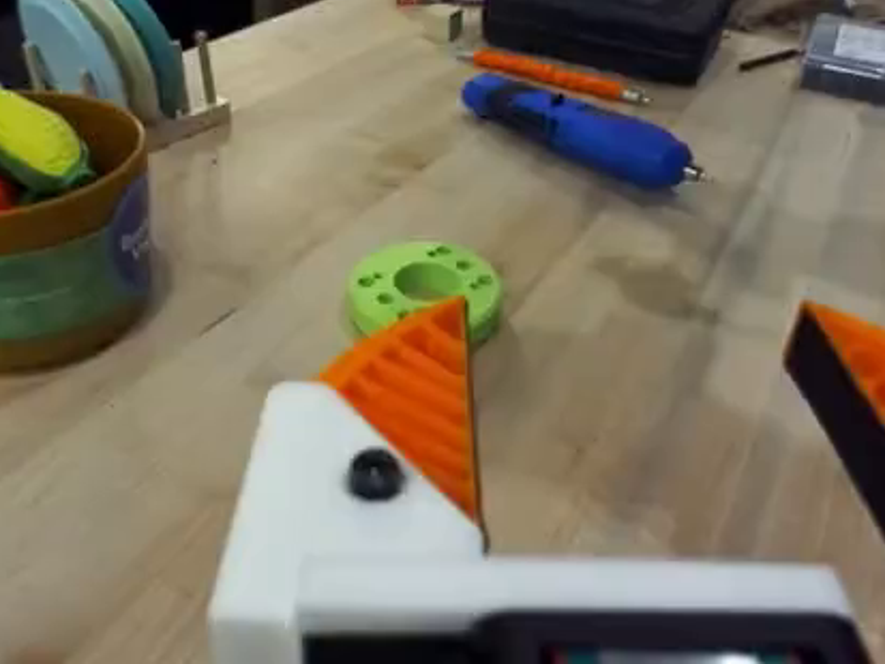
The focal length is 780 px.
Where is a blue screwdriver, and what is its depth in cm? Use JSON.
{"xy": [581, 129], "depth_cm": 59.6}
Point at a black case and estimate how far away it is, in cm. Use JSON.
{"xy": [605, 11], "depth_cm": 76.9}
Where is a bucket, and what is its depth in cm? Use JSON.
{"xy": [7, 260], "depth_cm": 35.1}
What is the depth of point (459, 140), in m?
0.65
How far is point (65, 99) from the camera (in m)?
0.44
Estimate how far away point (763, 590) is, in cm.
10.1
